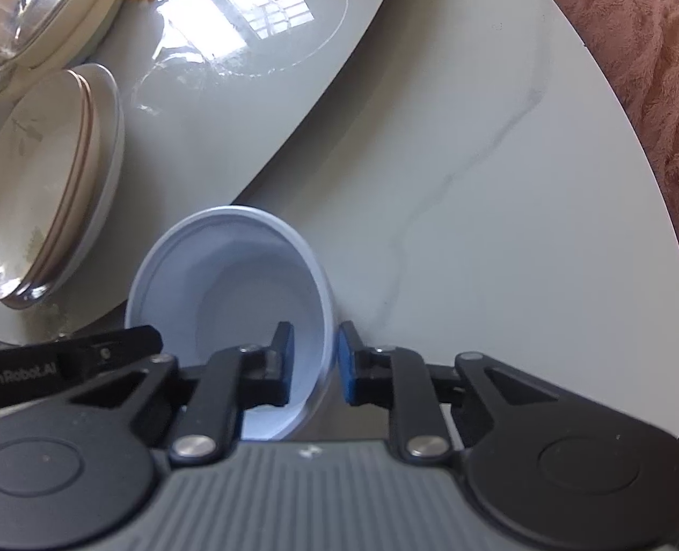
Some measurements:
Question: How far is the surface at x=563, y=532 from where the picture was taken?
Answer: 38 millimetres

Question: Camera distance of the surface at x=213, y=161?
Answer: 218 millimetres

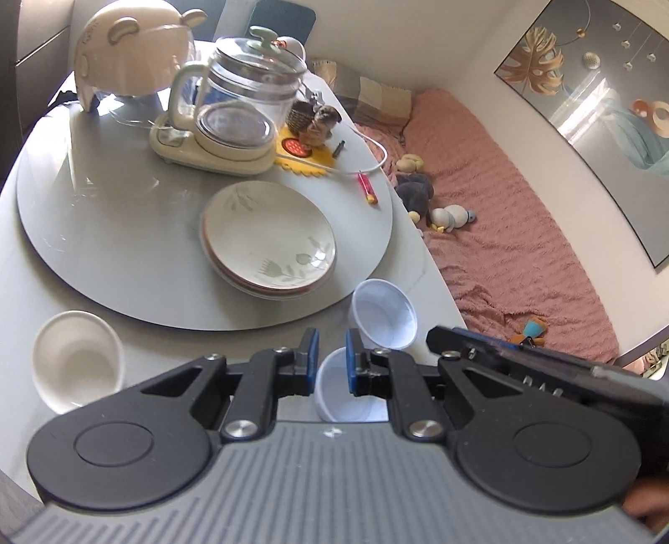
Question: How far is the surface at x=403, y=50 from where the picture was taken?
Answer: 1632 millimetres

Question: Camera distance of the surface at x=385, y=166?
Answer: 1581 millimetres

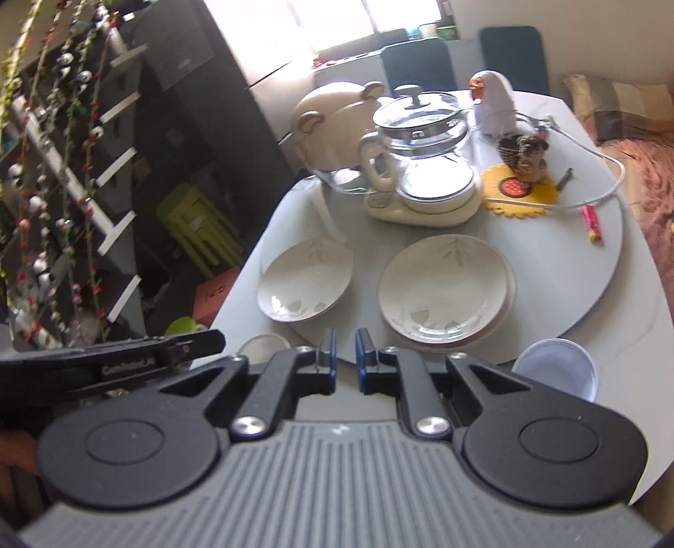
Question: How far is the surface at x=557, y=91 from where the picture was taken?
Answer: 1223 millimetres

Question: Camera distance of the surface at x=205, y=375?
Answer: 79 millimetres

